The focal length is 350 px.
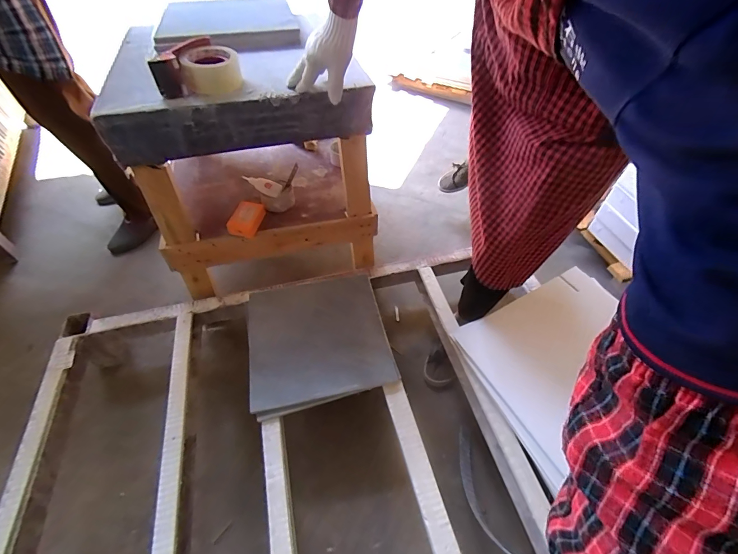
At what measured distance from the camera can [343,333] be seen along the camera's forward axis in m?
0.82

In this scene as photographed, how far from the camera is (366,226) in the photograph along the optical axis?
907mm

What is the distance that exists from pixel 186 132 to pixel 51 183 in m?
1.26

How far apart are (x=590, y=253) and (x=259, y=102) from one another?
45.72 inches

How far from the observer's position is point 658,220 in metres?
0.15

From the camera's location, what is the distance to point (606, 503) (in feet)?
0.59

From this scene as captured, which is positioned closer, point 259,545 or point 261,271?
point 259,545

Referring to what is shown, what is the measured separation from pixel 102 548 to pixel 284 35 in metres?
1.12

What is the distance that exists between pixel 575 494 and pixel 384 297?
2.855 feet

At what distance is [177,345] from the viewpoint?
795 millimetres

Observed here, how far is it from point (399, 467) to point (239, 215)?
69.0 centimetres

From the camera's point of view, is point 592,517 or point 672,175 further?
point 592,517

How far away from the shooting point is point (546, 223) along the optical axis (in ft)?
1.84

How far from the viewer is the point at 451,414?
0.89 m

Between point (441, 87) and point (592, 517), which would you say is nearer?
point (592, 517)

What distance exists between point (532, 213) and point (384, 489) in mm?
646

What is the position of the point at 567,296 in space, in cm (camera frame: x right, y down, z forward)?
(47.4, 4.7, 83.1)

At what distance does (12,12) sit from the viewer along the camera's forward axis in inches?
30.00

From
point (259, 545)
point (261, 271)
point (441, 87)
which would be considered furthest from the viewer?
point (441, 87)

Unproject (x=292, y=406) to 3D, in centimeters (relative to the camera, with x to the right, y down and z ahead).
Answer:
(-15.6, 26.3, 70.9)

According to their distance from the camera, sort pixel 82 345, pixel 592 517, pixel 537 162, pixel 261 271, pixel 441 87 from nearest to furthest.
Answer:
pixel 592 517
pixel 537 162
pixel 82 345
pixel 261 271
pixel 441 87

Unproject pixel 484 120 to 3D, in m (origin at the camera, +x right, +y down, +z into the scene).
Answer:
(0.191, -0.258, 0.576)

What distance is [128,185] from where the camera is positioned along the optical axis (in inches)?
46.26
